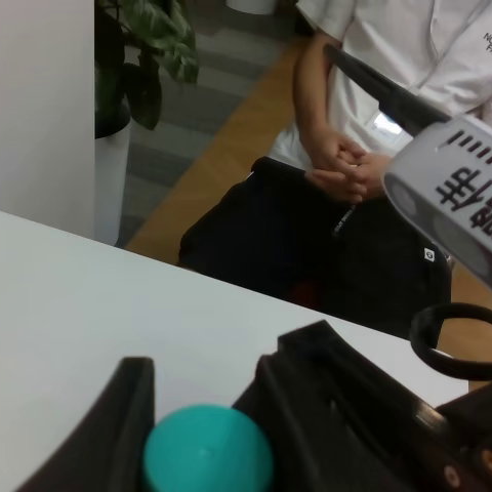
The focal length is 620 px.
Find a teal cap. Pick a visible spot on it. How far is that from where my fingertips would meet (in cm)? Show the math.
Where the fingertips would meet: pixel (204, 401), depth ≈ 12.4 cm
Teal cap: pixel (207, 448), depth ≈ 10.4 cm
Ahead = object depth − fingertip depth = 10.4 − 12.4 = -2.0 cm
Right of the fingertips ≈ 0.0 cm
Down from the fingertips ≈ 0.3 cm
Straight-line distance = √(ahead² + right² + down²) = √((-2.0)² + 0.0² + 0.3²) = 2.0 cm
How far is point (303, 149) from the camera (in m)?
1.242
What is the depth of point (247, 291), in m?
0.648
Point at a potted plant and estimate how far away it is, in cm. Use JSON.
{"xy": [155, 26], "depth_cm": 138.4}
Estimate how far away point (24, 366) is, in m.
0.516
